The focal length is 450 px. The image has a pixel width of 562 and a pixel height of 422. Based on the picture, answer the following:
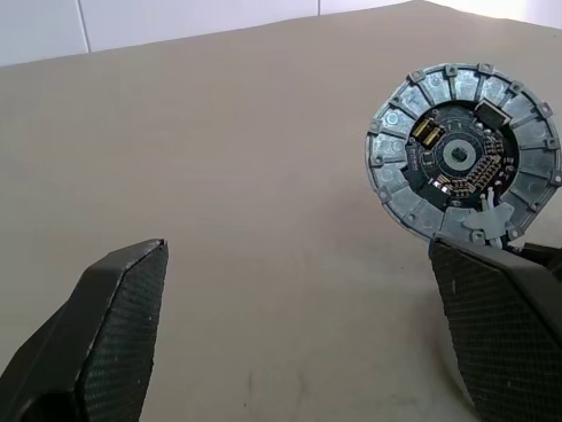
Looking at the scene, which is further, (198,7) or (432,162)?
(198,7)

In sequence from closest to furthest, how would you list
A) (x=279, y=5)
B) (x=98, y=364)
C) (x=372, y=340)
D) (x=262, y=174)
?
(x=98, y=364)
(x=372, y=340)
(x=262, y=174)
(x=279, y=5)

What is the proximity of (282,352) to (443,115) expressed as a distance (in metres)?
0.135

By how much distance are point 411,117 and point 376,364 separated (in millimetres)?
115

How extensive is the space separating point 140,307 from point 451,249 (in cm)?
6.5

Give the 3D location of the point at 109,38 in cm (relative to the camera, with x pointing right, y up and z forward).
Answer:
(-23.5, 23.8, 59.7)

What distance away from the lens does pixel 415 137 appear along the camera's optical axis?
8.67 inches

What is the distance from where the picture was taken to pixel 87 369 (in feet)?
0.191

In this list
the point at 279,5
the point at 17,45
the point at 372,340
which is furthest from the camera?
the point at 279,5

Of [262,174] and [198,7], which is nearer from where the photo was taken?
[262,174]

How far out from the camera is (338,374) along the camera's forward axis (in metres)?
0.191

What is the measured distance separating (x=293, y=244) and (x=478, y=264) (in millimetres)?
179

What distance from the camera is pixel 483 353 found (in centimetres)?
8.2

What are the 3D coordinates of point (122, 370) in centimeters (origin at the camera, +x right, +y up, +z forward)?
(-2.5, -2.6, 7.0)

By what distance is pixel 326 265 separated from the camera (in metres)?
0.248

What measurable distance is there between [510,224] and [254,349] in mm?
130

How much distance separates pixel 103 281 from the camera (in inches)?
2.85

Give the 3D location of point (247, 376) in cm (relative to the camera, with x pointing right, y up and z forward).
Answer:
(-1.4, -7.0, 18.7)

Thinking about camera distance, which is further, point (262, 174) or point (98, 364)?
point (262, 174)

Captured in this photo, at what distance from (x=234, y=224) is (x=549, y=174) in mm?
167

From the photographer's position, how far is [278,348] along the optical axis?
200 mm

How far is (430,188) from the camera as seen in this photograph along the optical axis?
0.712ft

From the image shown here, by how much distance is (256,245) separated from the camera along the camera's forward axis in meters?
0.259
